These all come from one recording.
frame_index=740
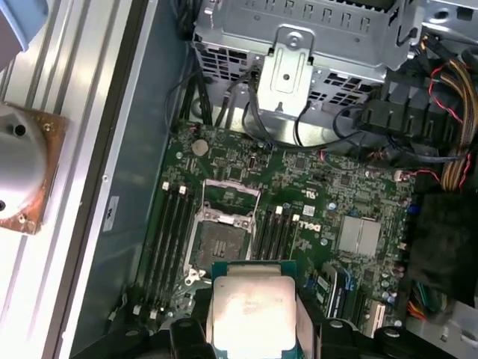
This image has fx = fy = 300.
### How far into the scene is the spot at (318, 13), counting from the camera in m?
It's roughly 0.287 m from the lens.

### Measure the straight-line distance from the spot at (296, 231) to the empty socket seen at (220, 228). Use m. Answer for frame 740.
Close to 0.092 m.

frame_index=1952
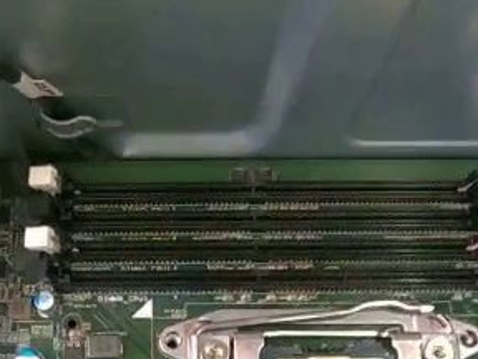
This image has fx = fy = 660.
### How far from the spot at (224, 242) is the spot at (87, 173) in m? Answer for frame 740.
approx 0.188 m

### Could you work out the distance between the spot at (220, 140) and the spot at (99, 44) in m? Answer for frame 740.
~0.217 m

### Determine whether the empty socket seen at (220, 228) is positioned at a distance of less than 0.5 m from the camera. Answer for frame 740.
Yes.

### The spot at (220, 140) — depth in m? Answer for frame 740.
Depth: 0.365 m.

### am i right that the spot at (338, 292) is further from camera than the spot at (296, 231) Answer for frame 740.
No.

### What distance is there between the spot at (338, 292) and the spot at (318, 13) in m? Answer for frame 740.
Approximately 0.273 m.

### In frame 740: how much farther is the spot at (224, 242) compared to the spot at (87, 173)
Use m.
0.144 m, approximately.

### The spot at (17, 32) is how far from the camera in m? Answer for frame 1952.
It's about 0.165 m away.

